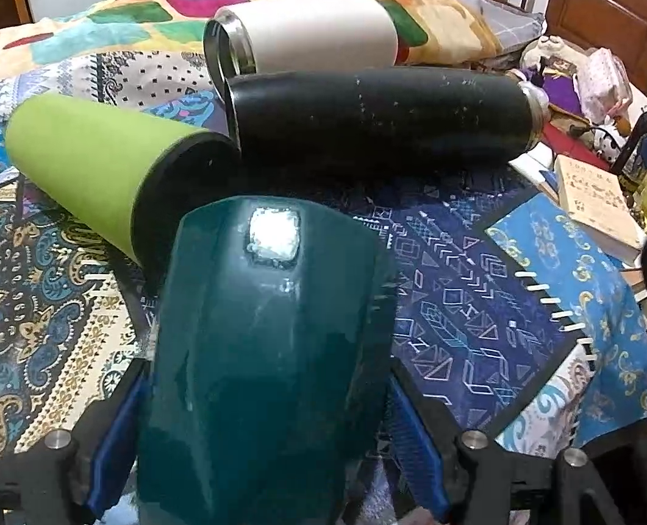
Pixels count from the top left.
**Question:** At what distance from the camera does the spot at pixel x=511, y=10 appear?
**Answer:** 0.935 meters

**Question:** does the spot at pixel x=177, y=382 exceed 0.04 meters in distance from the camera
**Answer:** yes

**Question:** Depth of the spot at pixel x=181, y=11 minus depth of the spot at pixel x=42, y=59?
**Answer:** 0.188 meters

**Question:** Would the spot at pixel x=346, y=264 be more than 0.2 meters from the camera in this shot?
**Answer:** no

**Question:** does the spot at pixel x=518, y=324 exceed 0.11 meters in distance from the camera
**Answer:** yes

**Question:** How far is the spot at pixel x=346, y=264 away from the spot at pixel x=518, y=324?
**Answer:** 0.121 meters

